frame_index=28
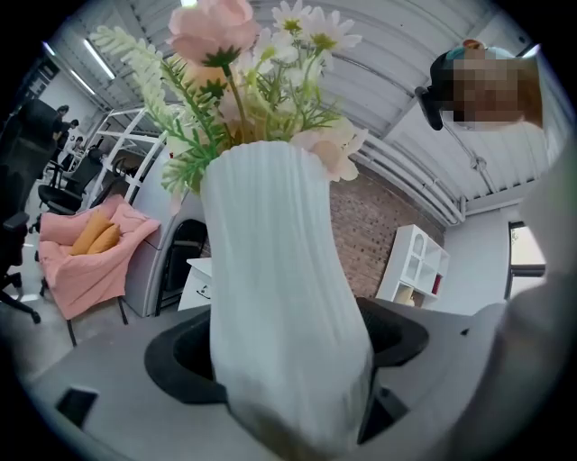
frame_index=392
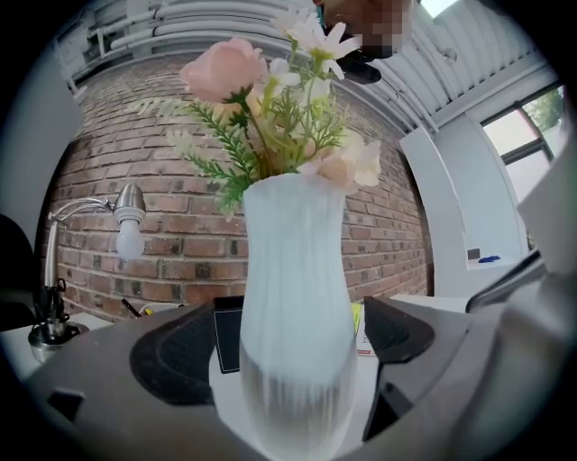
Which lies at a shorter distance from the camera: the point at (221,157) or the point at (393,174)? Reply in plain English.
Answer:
That would be the point at (221,157).
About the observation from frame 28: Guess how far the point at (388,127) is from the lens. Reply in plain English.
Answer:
Depth: 118.4 centimetres.
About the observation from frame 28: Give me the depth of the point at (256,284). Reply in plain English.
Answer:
5.4 centimetres, roughly.
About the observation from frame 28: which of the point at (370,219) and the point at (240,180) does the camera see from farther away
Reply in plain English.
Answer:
That's the point at (370,219).
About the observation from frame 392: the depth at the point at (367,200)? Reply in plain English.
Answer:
It's about 57.9 centimetres away.
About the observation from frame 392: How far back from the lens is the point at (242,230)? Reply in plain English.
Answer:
About 35.7 centimetres from the camera.
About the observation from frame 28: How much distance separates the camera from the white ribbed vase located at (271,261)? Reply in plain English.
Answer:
I'd estimate 5.5 centimetres.
